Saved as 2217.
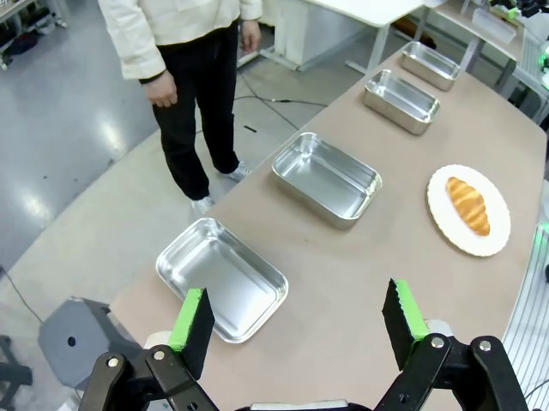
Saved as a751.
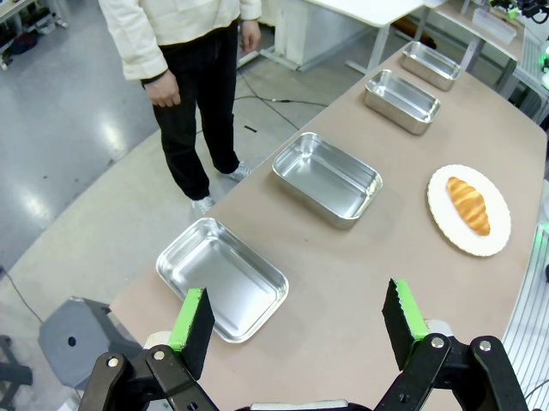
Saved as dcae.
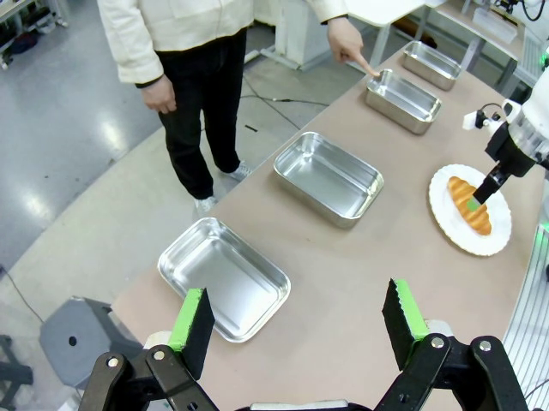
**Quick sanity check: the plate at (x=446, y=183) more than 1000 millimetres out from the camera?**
no

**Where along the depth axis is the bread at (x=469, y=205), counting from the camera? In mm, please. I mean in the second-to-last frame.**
It's roughly 544 millimetres from the lens.

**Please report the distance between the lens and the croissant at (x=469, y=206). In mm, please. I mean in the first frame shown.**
Close to 544 millimetres.

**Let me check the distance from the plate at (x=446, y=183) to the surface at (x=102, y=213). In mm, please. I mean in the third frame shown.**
Around 1656 millimetres, point to point.

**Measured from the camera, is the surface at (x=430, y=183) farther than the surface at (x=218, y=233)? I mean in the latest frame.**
yes

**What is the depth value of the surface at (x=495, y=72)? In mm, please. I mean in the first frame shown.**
That's 2491 millimetres.

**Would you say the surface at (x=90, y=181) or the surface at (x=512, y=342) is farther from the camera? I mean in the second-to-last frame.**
It would be the surface at (x=90, y=181).

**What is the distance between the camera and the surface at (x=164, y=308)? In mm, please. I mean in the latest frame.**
Somewhere near 468 millimetres.

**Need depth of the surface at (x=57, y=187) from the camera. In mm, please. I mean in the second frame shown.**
1642 millimetres from the camera.

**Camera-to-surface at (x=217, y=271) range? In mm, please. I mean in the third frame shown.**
The camera is 502 millimetres from the surface at (x=217, y=271).

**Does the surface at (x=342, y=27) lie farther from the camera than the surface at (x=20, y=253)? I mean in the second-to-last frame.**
yes

